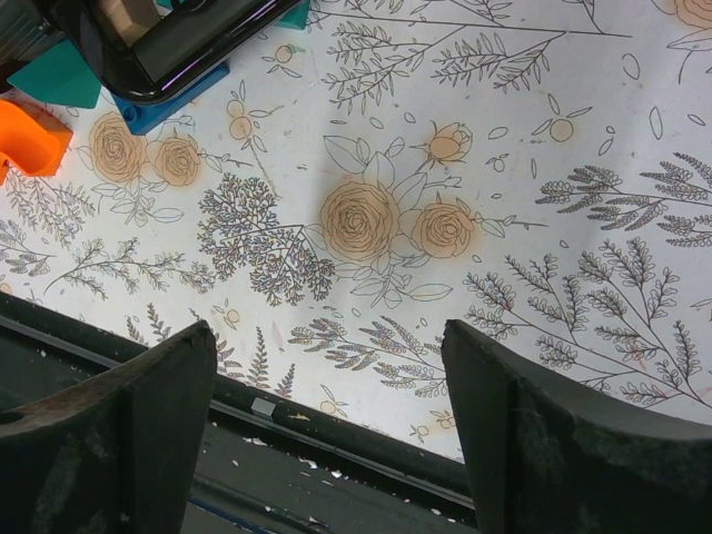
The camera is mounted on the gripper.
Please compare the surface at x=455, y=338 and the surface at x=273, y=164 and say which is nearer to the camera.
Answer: The surface at x=455, y=338
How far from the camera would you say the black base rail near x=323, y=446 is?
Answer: 10.7 inches
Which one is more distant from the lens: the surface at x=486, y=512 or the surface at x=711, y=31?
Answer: The surface at x=711, y=31
